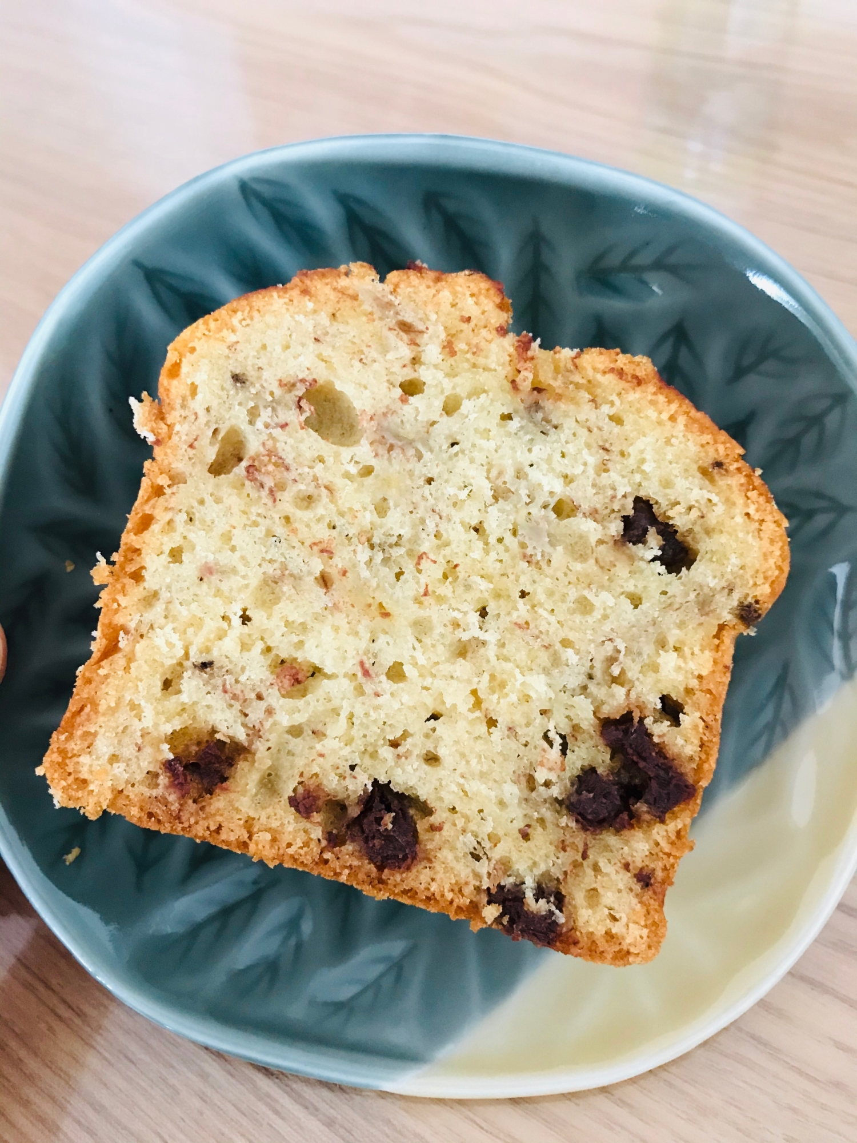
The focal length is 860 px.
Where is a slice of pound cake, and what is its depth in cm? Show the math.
Position in the image: (426, 611)
Edges: (146, 480), (717, 737)
Size in pixels = √((717 - 146)² + (737 - 480)²) = 626 px
Actual size ≈ 8.7 cm
Distance from the camera = focal length × actual size / size in pixels = 860 × 8.7 / 626 = 12.0 cm
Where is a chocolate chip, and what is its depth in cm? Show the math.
Position in the image: (627, 779)
Edges: (576, 818), (664, 753)
Size in pixels = √((664 - 576)² + (818 - 753)²) = 109 px
Actual size ≈ 1.5 cm
Distance from the camera = focal length × actual size / size in pixels = 860 × 1.5 / 109 = 11.8 cm
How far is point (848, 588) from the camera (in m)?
0.13
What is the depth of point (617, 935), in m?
0.12
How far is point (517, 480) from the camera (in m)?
0.12
